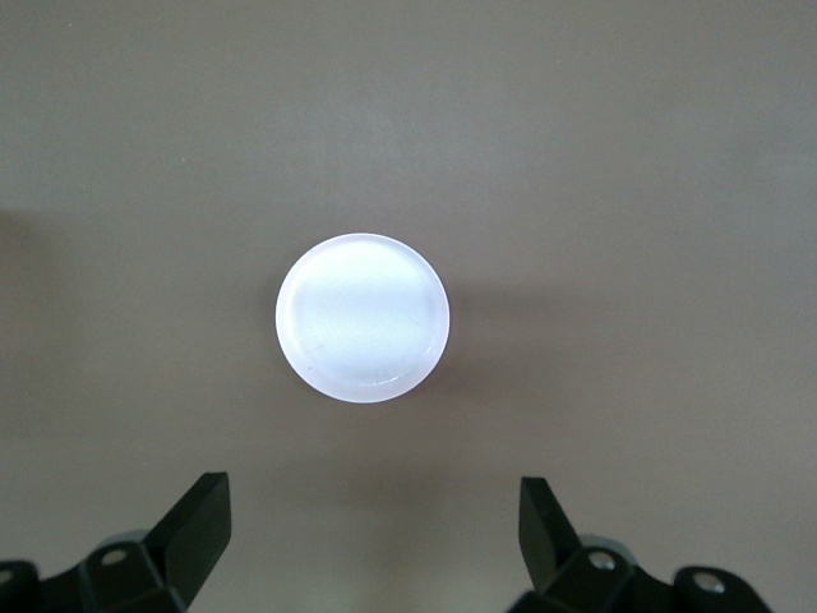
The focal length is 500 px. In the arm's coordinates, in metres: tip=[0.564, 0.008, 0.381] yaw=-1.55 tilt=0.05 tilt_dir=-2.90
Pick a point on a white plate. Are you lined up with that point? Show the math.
White plate: at (361, 309)
Spot straight below the gripper: (394, 305)
Error right in the picture ≈ -0.036 m
Error up in the picture ≈ -0.004 m
Picture right, in the arm's axes = (cos(yaw), sin(yaw)) = (cos(-1.55), sin(-1.55)) = (0.021, -1.000)
Picture up, in the arm's axes = (-sin(yaw), cos(yaw)) = (1.000, 0.021)
Move = error right * picture right + error up * picture up = -0.036 * (0.021, -1.000) + (-0.004) * (1.000, 0.021) = (-0.005, 0.036) m
Target = tip + move = (0.564, 0.008) + (-0.005, 0.036) = (0.559, 0.044) m
Length of the move = sqrt((-0.005)^2 + 0.036^2) = 0.036 m
Lined up (within 0.02 m)? 0.036 >= 0.02, so no
